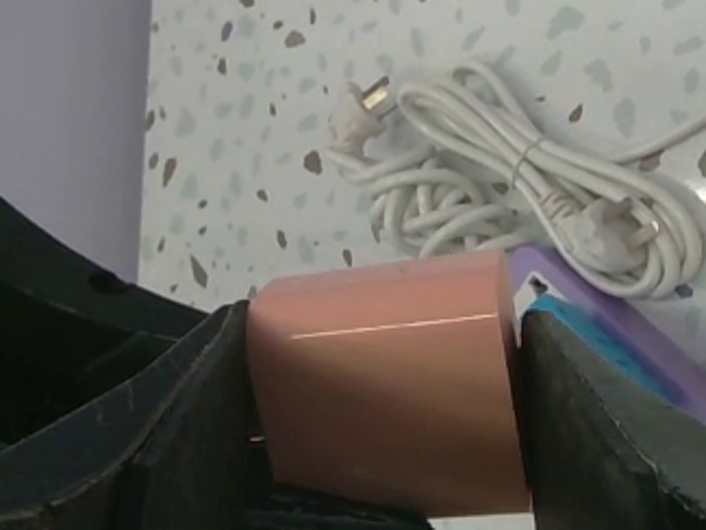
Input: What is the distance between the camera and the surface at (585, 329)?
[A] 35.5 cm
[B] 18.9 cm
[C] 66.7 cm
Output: [A]
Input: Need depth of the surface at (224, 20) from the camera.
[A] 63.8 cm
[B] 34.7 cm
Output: [A]
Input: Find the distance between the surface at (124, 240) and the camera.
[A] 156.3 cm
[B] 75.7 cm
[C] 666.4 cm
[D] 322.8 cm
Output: [B]
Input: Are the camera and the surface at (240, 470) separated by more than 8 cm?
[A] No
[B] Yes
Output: [B]
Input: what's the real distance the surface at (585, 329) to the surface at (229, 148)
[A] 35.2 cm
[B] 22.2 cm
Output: [A]
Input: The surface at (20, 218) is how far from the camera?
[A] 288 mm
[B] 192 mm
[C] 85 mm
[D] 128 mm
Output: [B]
